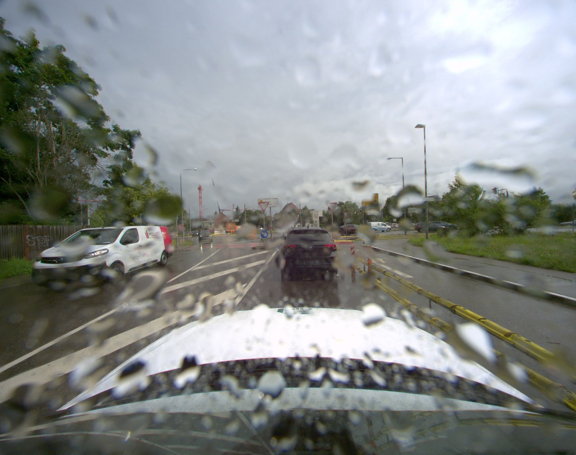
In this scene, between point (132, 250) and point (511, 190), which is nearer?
point (132, 250)

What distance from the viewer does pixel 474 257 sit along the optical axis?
840cm

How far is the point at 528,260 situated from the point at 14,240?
19410 mm

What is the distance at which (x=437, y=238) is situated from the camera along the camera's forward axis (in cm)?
1493

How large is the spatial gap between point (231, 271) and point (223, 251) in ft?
25.6

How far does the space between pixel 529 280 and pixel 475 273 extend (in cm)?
115

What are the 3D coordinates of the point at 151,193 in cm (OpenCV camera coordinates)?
(-1926, -438, 2952)

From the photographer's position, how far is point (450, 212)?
18011 mm

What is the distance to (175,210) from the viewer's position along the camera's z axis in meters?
30.9

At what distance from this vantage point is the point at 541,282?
5011 millimetres

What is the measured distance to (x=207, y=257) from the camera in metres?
12.1

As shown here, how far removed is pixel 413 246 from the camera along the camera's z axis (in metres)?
13.4

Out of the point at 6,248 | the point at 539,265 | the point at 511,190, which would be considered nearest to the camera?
the point at 539,265

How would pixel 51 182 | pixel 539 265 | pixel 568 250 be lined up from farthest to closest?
pixel 51 182
pixel 568 250
pixel 539 265

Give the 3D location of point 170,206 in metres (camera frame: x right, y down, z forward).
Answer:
(-17.42, -2.77, 30.87)

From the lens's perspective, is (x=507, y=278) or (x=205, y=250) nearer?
(x=507, y=278)

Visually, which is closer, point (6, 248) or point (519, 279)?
point (519, 279)

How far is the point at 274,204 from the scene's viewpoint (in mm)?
19880

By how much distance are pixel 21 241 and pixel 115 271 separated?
6401 millimetres

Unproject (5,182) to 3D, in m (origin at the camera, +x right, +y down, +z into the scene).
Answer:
(-14.80, -2.25, 11.13)

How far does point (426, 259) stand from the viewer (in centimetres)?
888

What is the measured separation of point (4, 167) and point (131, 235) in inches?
444

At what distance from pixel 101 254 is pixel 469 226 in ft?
76.9
